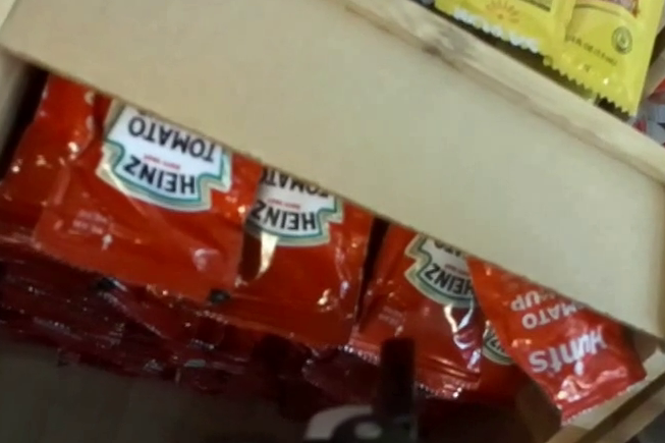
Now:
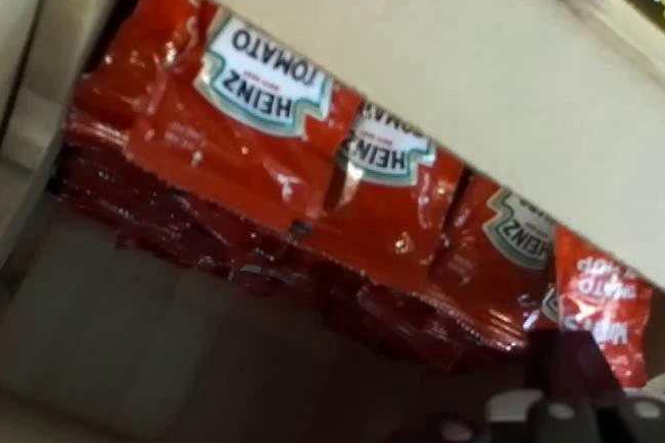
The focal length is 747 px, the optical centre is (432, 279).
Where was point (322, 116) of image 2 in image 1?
[226, 188]
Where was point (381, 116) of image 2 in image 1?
[285, 182]
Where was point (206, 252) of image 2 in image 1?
[149, 354]
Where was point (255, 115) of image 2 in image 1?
[160, 195]
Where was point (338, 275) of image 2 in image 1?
[283, 355]
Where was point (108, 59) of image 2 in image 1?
[15, 167]
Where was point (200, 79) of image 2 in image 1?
[101, 168]
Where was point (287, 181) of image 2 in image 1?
[200, 253]
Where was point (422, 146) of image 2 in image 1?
[329, 205]
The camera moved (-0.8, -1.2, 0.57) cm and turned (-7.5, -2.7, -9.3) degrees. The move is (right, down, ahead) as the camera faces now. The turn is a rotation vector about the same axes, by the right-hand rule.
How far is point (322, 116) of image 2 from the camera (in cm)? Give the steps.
Same point in image 1: (226, 188)
Lens distortion: small
With the camera's turn undone = (226, 188) rotated by (7.5, 2.7, 9.3) degrees = (284, 58)
Parallax in y = 58 − 116 = -58 px
Pixels from centre = 58 − 279 = -221 px
Depth = (focal length × move down − pixels from centre × move ahead) / parallax = (747 × (-1.2) − (-221) × 0.57) / (-58) = (-896.4 − (-125.97)) / (-58) = -770.43 / (-58) = 13.3 cm
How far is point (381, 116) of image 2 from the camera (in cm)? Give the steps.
Same point in image 1: (285, 182)
Lens distortion: small
With the camera's turn undone = (285, 182) rotated by (7.5, 2.7, 9.3) degrees = (343, 61)
Parallax in y = 61 − 116 = -55 px
Pixels from centre = 61 − 279 = -218 px
Depth = (focal length × move down − pixels from centre × move ahead) / parallax = (747 × (-1.2) − (-218) × 0.57) / (-55) = (-896.4 − (-124.26)) / (-55) = -772.14 / (-55) = 14.0 cm
